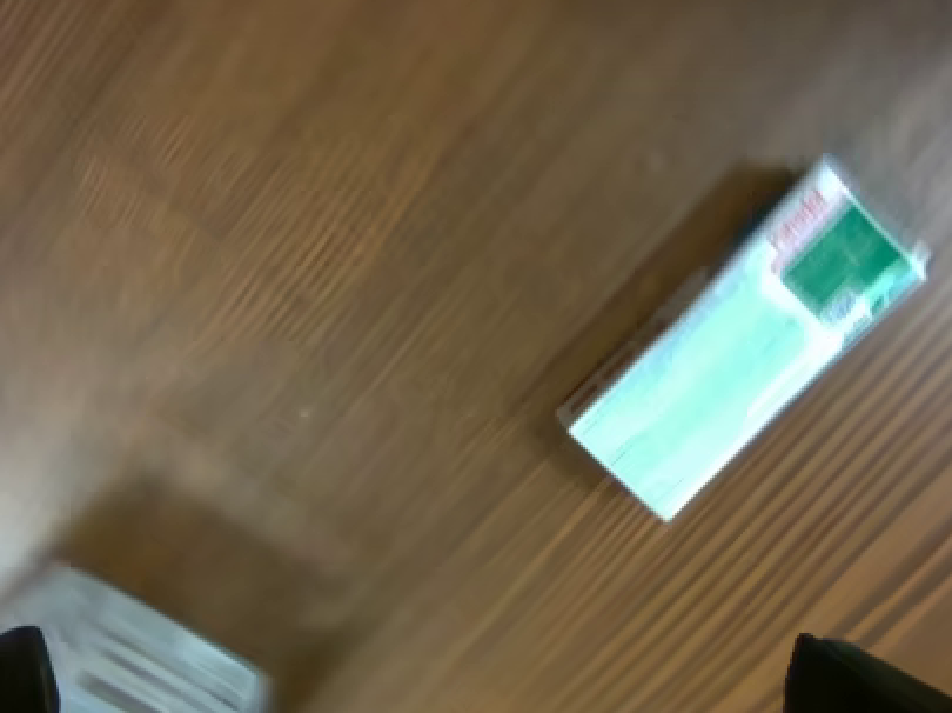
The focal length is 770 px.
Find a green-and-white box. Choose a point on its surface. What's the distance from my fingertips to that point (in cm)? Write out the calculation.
Where the fingertips would meet: at (438, 665), depth: about 9.5 cm
Green-and-white box: at (741, 342), depth: about 25.3 cm
Forward = object depth - fingertip depth = 25.3 - 9.5 = 15.8 cm
Right of the fingertips: about 10.0 cm
Down from the fingertips: about -4.9 cm
Straight-line distance = sqrt(forward^2 + right^2 + down^2) = sqrt(15.8^2 + 10.0^2 + (-4.9)^2) = 19.3 cm
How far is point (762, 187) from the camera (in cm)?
26.7
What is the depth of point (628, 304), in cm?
27.7
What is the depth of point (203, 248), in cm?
26.9
